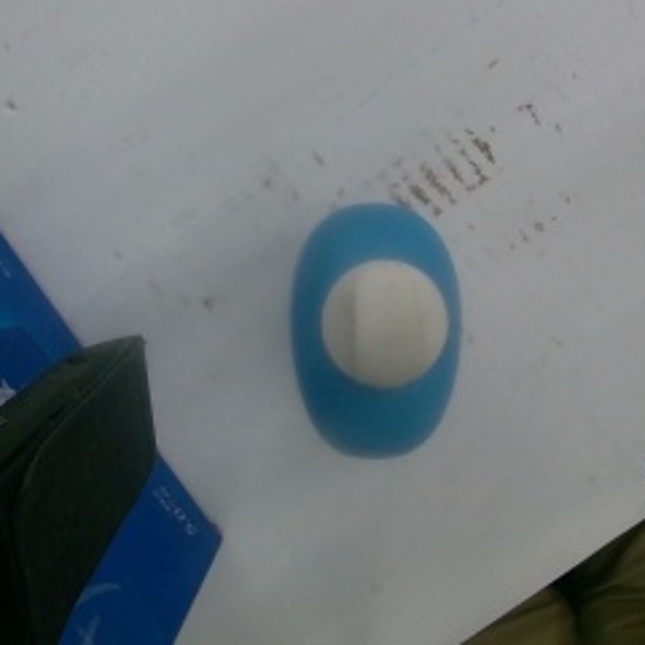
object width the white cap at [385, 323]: 3.2 cm
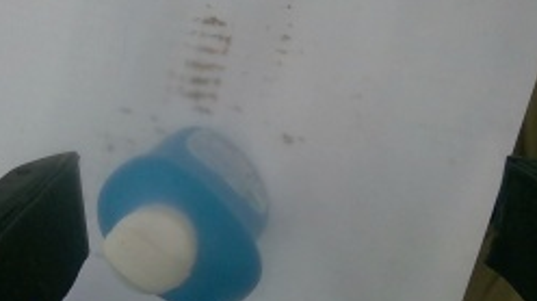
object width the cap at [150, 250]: 3.0 cm
